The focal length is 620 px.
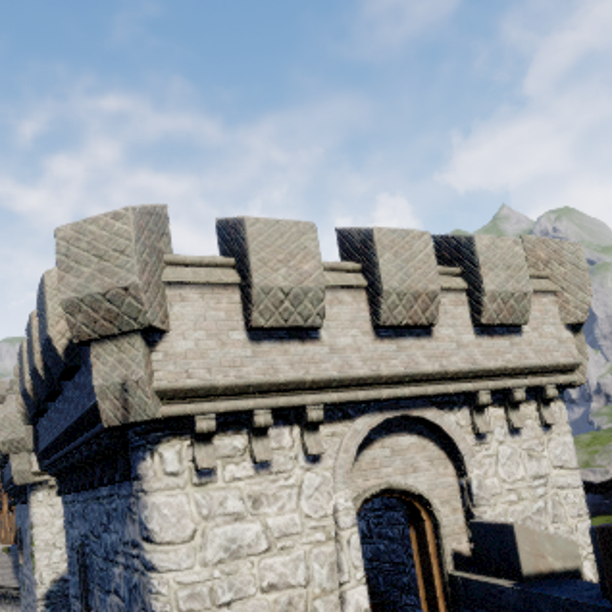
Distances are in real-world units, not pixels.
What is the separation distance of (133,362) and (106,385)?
563 millimetres

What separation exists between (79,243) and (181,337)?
2057 millimetres

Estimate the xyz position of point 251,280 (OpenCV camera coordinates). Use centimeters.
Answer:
(-89, -38, 994)

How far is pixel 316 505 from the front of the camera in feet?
33.9

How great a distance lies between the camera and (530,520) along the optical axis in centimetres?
1256

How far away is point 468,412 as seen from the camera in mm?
12610

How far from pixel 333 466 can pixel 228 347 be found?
9.56 ft

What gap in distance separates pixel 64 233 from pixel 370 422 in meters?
6.13

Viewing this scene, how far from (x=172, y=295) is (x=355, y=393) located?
3649 mm

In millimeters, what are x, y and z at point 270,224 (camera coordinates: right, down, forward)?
(-599, -1308, 10389)

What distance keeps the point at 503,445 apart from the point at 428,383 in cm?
249

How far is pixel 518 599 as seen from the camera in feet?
31.2

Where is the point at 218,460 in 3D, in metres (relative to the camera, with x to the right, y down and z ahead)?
(-1.43, 2.54, 9.75)

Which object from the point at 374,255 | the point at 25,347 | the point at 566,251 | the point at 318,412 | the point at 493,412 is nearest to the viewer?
the point at 318,412

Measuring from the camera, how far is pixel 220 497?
31.4ft

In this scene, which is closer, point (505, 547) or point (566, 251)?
point (505, 547)

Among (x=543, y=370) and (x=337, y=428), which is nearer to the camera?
(x=337, y=428)

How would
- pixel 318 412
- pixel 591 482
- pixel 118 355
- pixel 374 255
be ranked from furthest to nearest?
pixel 591 482, pixel 374 255, pixel 318 412, pixel 118 355

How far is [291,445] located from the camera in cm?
1046

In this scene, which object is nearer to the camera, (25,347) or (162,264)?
(162,264)

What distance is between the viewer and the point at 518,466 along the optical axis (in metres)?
12.8

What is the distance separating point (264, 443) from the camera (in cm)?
1009

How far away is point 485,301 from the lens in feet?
40.8
